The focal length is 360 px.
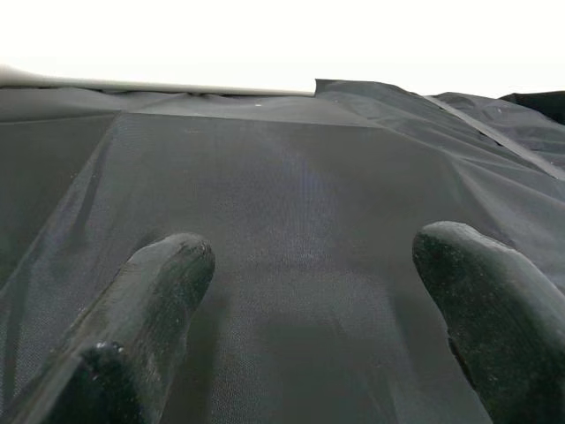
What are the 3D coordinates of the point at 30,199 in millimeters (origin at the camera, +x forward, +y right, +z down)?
(167, -120, -4)

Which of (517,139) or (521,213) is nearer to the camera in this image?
(521,213)

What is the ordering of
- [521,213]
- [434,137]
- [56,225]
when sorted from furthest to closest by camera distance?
[434,137] > [521,213] > [56,225]

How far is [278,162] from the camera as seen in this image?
210mm

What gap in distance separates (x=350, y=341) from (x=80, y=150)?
0.177 metres

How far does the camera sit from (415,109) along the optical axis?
40.6 centimetres

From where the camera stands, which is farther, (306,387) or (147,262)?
(306,387)

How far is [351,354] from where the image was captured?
11.9 centimetres

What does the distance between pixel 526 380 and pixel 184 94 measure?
0.409 m

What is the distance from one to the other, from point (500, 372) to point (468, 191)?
0.154 meters

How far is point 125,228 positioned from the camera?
0.528ft

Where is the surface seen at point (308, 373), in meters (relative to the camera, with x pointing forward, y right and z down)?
(0.113, 0.008, 0.053)

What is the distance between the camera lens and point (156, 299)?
69 millimetres

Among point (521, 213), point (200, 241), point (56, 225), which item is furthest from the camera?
point (521, 213)

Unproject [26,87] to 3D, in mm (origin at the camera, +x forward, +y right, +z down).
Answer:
(349, -253, -118)

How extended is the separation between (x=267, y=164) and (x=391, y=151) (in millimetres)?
83

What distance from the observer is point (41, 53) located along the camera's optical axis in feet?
1.125

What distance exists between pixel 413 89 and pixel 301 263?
461 mm

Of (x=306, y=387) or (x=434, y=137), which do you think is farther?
(x=434, y=137)

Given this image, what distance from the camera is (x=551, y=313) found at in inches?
2.37

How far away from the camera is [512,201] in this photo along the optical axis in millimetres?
203

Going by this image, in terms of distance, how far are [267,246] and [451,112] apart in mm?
354

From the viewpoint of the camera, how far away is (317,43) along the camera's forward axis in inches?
18.92
